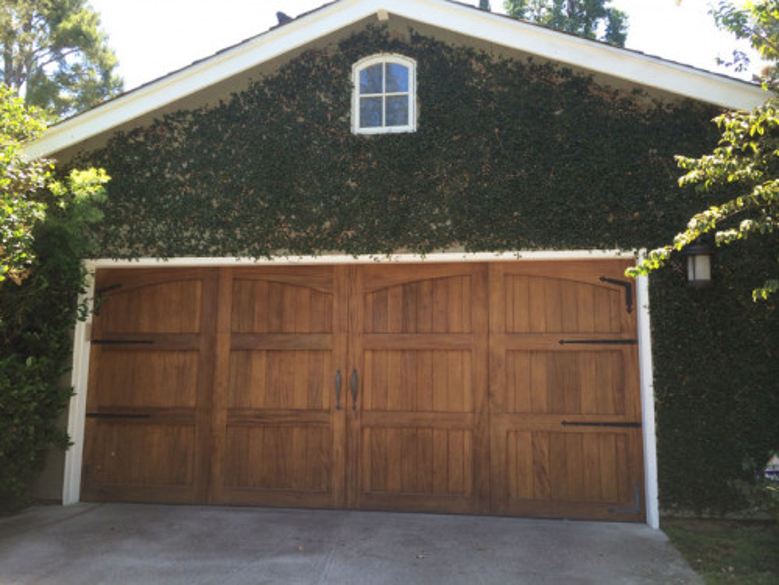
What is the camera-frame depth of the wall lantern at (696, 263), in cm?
487.9
